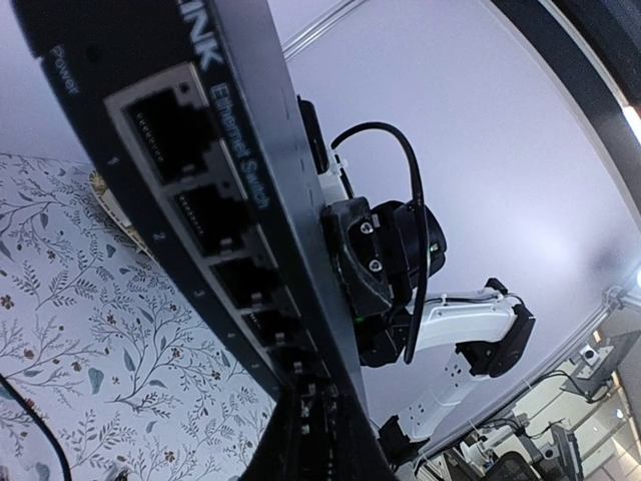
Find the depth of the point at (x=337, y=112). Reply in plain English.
Maybe 74.9 cm.
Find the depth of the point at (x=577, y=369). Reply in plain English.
Maybe 69.6 cm.
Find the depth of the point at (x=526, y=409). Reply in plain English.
Maybe 72.8 cm.
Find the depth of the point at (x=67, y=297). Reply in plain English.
Maybe 32.6 cm.
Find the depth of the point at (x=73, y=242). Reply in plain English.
Maybe 39.5 cm.
